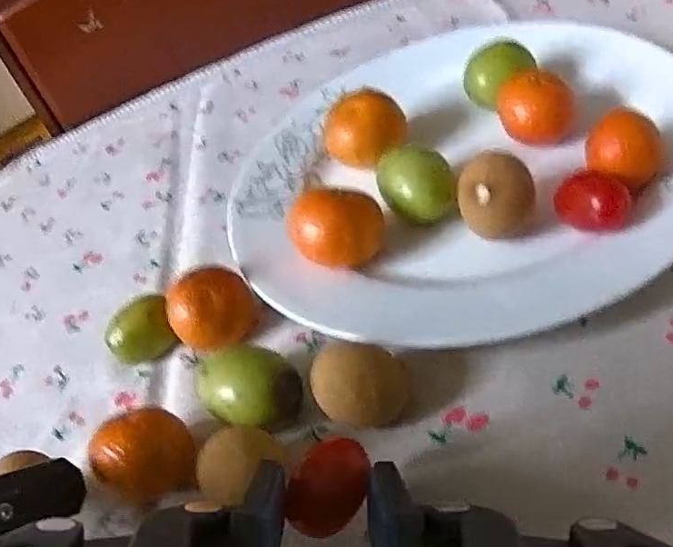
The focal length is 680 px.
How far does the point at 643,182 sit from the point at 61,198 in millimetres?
328

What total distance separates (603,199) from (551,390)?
6.5 centimetres

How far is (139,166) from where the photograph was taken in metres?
0.382

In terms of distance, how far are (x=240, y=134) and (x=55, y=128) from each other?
7.21 inches

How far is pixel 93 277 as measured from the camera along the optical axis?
1.046ft

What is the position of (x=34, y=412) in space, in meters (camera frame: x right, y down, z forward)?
(-0.128, 0.058, 0.262)

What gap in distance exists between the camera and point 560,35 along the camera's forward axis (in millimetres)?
304

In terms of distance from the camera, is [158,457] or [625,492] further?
[158,457]

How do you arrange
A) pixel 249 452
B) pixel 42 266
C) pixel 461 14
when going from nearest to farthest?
pixel 249 452
pixel 42 266
pixel 461 14

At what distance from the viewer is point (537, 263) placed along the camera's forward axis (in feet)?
0.711

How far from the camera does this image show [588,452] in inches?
6.58

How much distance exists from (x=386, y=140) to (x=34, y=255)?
0.696 feet

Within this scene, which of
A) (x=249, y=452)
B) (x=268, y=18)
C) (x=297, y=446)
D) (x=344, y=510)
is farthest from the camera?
(x=268, y=18)

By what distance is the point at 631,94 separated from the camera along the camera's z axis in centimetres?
26.2

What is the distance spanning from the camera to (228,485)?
0.591 ft

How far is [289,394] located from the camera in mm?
206

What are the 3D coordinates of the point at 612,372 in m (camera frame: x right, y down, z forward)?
(0.080, 0.028, 0.183)

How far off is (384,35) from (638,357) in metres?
0.273

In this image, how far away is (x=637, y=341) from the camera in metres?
0.187

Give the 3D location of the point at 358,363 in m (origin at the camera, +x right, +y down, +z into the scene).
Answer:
(0.006, 0.026, 0.194)

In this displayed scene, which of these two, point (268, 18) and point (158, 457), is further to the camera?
point (268, 18)

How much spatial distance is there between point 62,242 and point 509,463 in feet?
0.918

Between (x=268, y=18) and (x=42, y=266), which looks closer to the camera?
(x=42, y=266)
